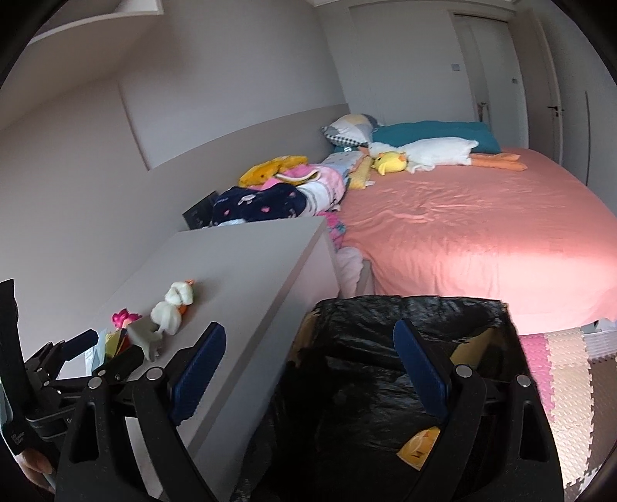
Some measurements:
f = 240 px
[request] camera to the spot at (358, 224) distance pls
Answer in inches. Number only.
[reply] 36.2
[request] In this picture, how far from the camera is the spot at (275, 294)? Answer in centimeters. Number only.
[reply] 29.8
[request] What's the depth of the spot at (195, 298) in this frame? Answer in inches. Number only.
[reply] 13.3
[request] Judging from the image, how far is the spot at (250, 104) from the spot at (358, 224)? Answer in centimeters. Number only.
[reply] 75.6
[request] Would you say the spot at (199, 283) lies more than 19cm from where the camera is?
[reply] Yep.
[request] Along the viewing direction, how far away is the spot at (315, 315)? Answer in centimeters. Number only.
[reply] 37.0
